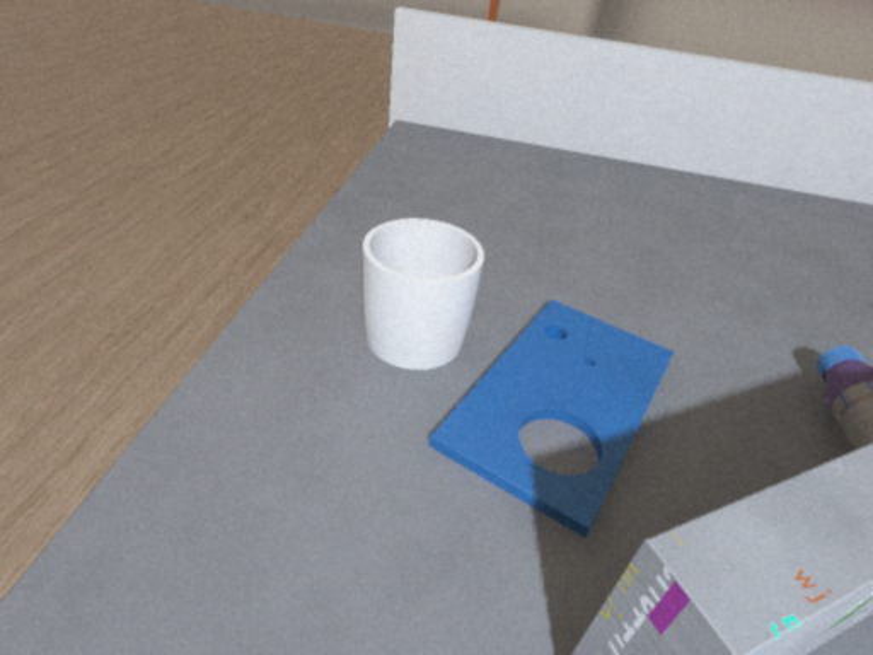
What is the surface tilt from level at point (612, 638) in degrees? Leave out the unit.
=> 90
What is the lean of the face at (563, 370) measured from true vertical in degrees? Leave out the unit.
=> 90
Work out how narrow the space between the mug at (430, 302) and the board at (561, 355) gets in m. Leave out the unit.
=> 0.029
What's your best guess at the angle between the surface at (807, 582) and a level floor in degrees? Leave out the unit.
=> 0
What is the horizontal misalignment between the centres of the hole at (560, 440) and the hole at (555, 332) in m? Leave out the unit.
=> 0.111
